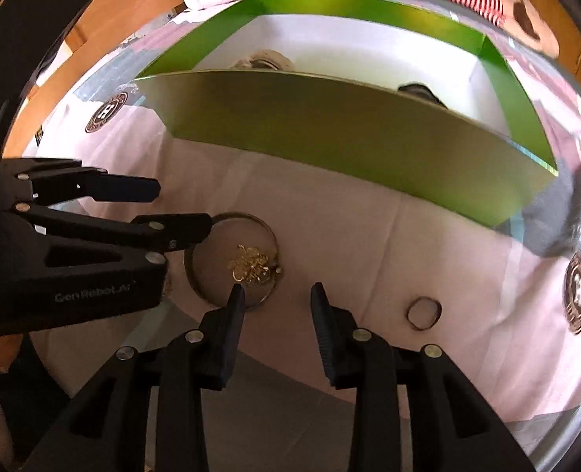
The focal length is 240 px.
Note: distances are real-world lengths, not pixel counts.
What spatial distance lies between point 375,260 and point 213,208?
107mm

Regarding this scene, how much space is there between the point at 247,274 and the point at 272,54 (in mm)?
169

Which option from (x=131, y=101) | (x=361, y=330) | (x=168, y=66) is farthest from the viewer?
(x=131, y=101)

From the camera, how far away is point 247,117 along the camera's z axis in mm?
132

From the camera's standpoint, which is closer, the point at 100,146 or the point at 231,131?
the point at 231,131

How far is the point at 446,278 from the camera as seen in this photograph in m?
0.121

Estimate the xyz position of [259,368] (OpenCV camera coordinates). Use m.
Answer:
(-0.016, 0.072, 0.116)

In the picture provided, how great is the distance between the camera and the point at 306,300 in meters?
0.127

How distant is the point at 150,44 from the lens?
0.314 meters

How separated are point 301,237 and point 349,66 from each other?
7.52 inches

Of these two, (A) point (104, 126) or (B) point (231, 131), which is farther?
(A) point (104, 126)

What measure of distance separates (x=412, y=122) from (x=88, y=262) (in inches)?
5.31

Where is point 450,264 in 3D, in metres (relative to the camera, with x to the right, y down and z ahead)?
(0.097, 0.018, 0.123)

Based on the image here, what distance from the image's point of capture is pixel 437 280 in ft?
0.398

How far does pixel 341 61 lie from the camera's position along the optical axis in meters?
0.202

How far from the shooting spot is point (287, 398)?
0.108 metres

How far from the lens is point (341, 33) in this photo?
203 millimetres

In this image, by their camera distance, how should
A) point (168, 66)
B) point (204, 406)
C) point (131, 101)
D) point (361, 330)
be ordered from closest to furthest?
point (361, 330), point (204, 406), point (168, 66), point (131, 101)

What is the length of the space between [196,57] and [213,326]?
0.220 m

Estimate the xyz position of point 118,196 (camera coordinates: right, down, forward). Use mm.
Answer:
(-115, -26, 130)

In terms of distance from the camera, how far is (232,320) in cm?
8.8

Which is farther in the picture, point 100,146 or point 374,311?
point 100,146

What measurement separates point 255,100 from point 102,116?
0.956 ft
